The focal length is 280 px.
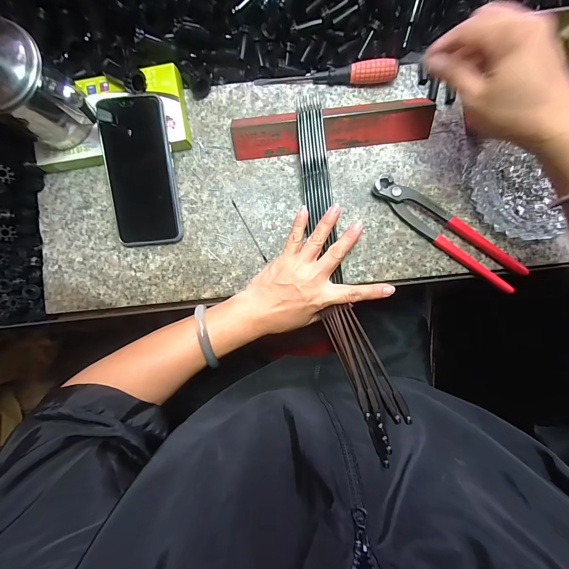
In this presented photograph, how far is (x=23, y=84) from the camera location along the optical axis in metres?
0.245

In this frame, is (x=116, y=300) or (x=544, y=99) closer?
(x=544, y=99)

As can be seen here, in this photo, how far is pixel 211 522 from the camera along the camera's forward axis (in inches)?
6.88

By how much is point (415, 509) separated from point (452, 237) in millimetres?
275

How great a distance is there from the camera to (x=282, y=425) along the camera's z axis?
25.7cm

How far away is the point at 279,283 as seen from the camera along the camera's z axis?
299 mm

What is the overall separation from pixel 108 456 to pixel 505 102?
422 mm

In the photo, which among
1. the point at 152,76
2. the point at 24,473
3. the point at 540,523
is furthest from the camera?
the point at 152,76

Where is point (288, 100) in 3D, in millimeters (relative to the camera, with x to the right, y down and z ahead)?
(5, -224, 342)

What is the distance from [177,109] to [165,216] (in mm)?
124

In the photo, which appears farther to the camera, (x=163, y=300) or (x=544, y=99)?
(x=163, y=300)

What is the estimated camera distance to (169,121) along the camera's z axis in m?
0.318

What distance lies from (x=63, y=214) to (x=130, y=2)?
0.817 feet

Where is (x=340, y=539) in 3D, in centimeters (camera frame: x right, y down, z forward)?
(3.3, 14.8, 16.3)

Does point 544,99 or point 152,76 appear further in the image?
point 152,76

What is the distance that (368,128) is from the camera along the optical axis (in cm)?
32.5

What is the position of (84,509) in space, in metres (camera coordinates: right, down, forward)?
(-0.146, 0.164, 0.204)

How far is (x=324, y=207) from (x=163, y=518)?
302 mm

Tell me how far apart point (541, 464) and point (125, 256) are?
1.470 ft

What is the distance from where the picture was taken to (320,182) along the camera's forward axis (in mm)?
320

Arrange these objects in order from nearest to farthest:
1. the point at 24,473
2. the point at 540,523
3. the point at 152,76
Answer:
the point at 540,523
the point at 24,473
the point at 152,76

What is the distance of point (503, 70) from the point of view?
0.207m

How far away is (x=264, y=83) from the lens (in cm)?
34.1
